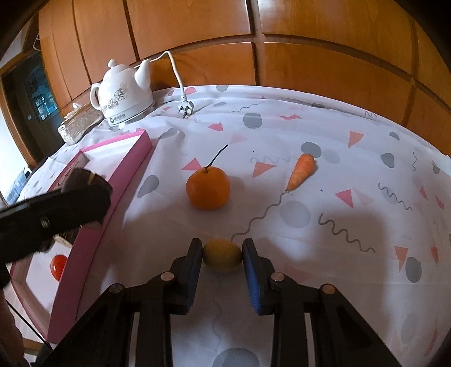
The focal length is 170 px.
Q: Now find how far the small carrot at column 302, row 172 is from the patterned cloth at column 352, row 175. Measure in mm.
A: 81 millimeters
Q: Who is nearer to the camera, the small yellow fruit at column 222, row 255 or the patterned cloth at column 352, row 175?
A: the small yellow fruit
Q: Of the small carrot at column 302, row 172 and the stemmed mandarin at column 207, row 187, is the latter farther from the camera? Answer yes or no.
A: no
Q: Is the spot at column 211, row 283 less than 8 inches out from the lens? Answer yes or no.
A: yes
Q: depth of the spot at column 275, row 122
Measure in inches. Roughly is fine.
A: 9 inches
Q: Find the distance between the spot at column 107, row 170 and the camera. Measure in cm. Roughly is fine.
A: 23 centimeters
